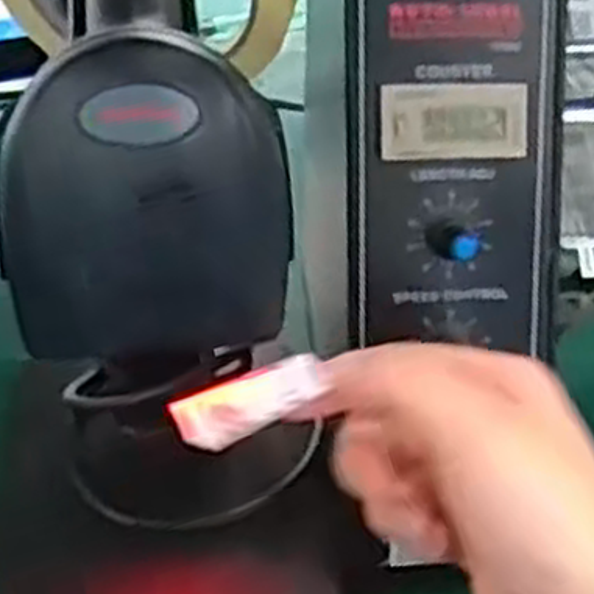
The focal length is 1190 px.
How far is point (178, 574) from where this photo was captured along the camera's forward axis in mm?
456

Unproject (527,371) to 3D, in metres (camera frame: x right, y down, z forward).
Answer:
(0.064, 0.021, 0.326)

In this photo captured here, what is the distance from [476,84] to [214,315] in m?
0.129

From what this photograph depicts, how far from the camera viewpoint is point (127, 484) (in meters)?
0.463

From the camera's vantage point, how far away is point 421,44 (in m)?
0.374

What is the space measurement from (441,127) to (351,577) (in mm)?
172

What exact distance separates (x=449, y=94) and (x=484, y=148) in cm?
2.2

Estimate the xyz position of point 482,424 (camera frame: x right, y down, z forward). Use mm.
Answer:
(48, 33, 303)

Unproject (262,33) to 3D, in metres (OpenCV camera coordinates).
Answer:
(-0.011, -0.088, 0.397)

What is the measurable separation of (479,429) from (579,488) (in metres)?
0.030

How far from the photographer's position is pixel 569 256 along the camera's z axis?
403 mm

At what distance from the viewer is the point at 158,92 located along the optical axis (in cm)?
28.3

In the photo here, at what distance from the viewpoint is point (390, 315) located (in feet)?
1.306

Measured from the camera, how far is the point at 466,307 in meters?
0.400

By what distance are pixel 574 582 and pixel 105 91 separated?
16.5 centimetres

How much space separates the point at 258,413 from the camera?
0.331 meters

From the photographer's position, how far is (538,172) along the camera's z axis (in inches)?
15.28

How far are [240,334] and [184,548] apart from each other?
17.6 cm
